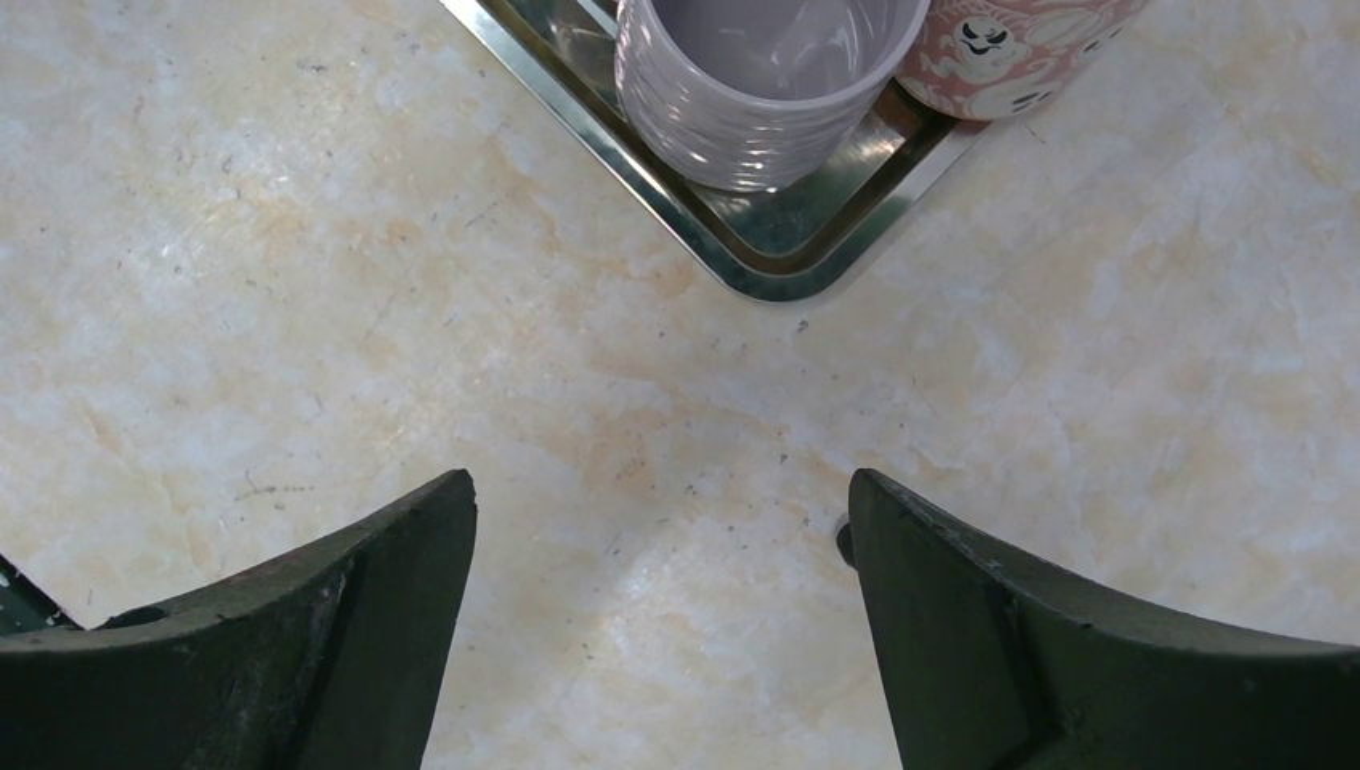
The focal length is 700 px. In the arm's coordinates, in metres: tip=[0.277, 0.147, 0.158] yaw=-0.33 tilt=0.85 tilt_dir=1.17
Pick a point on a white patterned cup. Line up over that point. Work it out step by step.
White patterned cup: at (738, 105)
Where the gripper would land: (642, 430)
Gap right in the image ≈ 0.025 m
Gap up in the image ≈ 0.103 m
Image right, in the arm's axes = (cos(yaw), sin(yaw)) = (cos(-0.33), sin(-0.33)) = (0.946, -0.324)
Image up, in the arm's axes = (-sin(yaw), cos(yaw)) = (0.324, 0.946)
Move = gap right × image right + gap up × image up = 0.025 × (0.946, -0.324) + 0.103 × (0.324, 0.946) = (0.057, 0.089) m
Target = tip + move = (0.277, 0.147) + (0.057, 0.089) = (0.334, 0.236) m
Distance to move = √(0.057² + 0.089²) = 0.106 m
Lined up to begin with (within 0.02 m)? 0.106 ≥ 0.02, so no
